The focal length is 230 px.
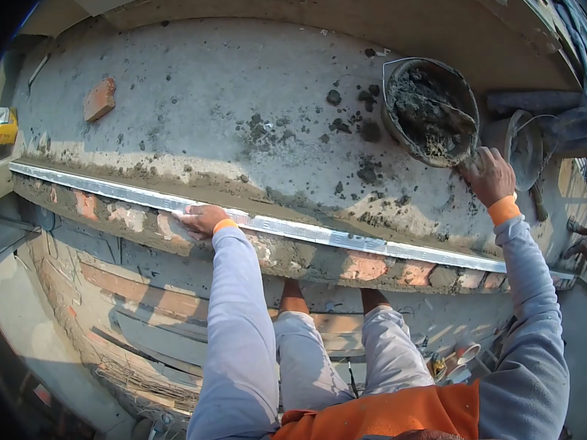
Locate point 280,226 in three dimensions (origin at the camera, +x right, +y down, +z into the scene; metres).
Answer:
(-0.030, 0.015, 0.518)

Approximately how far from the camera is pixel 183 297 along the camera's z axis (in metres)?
1.102

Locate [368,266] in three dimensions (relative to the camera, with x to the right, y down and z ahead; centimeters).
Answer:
(20.1, 12.5, 58.2)

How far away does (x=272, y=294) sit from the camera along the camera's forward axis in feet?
3.588

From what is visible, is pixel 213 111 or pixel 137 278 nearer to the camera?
pixel 213 111

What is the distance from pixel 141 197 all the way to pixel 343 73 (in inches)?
23.61

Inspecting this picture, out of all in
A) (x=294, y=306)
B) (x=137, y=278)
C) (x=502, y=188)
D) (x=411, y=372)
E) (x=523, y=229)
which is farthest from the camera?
(x=137, y=278)

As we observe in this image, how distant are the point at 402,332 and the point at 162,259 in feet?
3.628

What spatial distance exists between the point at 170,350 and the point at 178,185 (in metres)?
1.211

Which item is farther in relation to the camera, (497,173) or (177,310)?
(177,310)

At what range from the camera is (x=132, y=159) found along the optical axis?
54.4 centimetres

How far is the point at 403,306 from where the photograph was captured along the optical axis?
3.808 ft

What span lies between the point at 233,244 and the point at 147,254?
89.7cm

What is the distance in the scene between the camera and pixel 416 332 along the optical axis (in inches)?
48.58

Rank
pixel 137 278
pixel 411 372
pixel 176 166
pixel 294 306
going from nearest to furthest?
pixel 411 372, pixel 176 166, pixel 294 306, pixel 137 278

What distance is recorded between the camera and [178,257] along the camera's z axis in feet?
3.366

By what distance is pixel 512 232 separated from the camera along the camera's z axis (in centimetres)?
25.0

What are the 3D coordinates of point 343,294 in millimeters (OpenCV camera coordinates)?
(251, 376, 1096)

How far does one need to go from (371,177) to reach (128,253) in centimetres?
124.4

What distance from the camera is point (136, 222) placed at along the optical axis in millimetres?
534

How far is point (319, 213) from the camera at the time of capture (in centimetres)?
60.9

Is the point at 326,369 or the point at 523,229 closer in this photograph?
the point at 523,229

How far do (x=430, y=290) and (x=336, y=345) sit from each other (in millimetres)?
812
